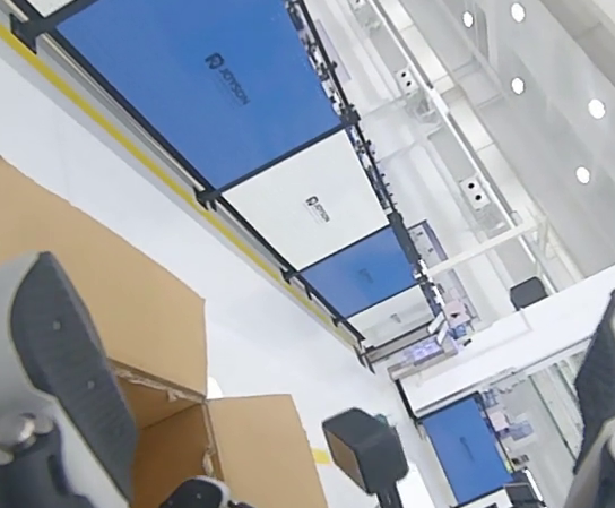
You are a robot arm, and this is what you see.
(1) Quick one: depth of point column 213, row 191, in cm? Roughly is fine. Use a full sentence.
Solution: Looking through the camera, point column 213, row 191 is about 368 centimetres away.
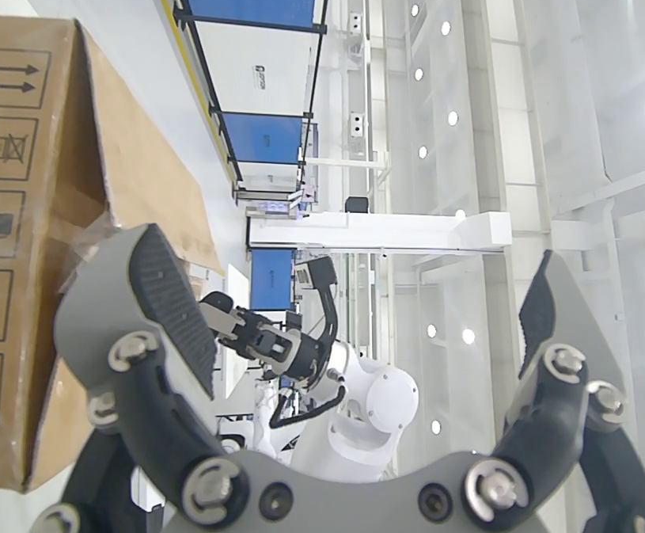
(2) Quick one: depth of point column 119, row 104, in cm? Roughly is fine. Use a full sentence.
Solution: Looking through the camera, point column 119, row 104 is about 24 centimetres away.
